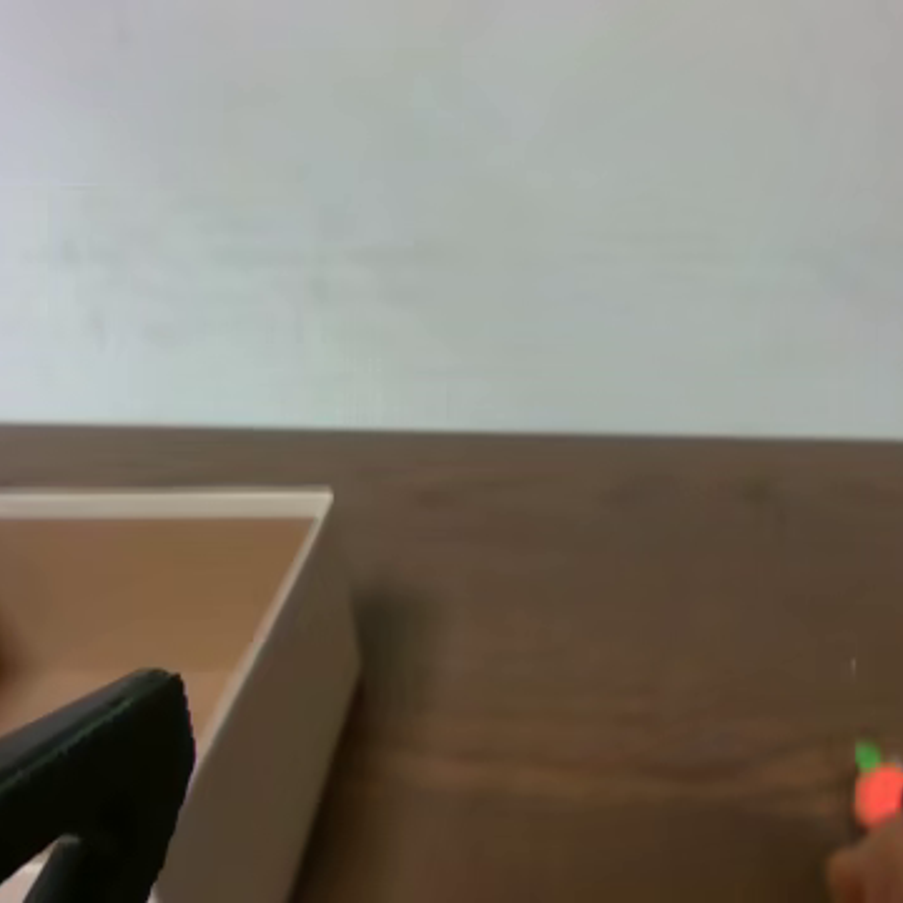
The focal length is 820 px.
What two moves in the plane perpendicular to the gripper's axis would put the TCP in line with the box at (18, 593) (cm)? left by 25.7, down by 14.6
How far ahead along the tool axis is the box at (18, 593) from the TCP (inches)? 9.4
